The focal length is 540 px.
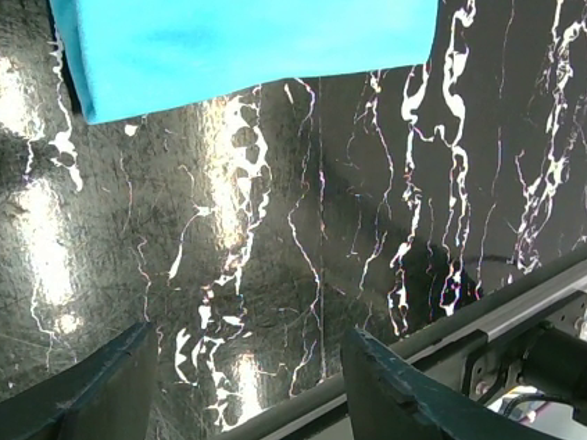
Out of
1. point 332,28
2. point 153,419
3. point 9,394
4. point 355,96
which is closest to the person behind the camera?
point 9,394

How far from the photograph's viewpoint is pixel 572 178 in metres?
0.52

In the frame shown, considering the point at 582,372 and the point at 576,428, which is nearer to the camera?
the point at 582,372

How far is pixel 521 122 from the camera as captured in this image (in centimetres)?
44.1

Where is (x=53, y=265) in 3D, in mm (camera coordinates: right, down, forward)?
(-109, 21, 238)

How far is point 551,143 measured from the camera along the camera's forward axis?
480mm

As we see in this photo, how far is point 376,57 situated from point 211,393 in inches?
8.41

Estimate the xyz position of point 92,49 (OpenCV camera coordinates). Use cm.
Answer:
(-7.6, -6.4, 20.4)

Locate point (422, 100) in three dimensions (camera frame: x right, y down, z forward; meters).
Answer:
(0.083, -0.076, 0.363)

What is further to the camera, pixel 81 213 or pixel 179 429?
pixel 179 429

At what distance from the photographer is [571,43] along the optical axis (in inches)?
17.87

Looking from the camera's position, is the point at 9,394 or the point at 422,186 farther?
the point at 422,186

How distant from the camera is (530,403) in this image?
1.892 ft

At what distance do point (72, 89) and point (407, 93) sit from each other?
208 mm

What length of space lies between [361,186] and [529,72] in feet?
0.59

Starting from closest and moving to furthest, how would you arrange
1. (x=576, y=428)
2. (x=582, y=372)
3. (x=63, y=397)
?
(x=63, y=397) < (x=582, y=372) < (x=576, y=428)

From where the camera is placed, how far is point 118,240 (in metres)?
0.26

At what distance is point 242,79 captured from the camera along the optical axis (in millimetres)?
251

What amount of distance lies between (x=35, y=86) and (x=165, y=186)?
0.07 m

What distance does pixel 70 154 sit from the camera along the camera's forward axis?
23.1cm

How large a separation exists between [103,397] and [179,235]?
0.19 meters

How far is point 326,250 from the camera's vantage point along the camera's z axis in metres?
0.34

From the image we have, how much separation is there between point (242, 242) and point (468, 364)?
288mm
